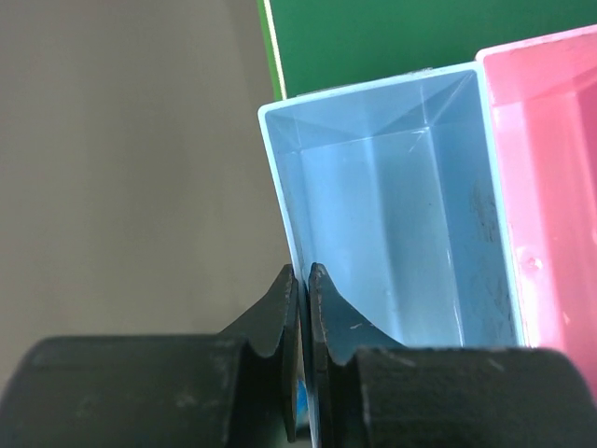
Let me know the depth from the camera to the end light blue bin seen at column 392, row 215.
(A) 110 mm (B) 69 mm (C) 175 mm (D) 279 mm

(C) 175 mm

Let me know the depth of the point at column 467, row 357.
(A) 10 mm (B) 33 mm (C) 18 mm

(B) 33 mm

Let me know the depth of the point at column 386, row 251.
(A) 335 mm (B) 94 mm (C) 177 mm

(C) 177 mm

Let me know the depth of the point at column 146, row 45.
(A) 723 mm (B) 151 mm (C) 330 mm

(C) 330 mm

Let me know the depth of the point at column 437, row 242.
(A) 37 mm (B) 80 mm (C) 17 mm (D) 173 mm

(D) 173 mm

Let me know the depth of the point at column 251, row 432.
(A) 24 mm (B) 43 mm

(B) 43 mm

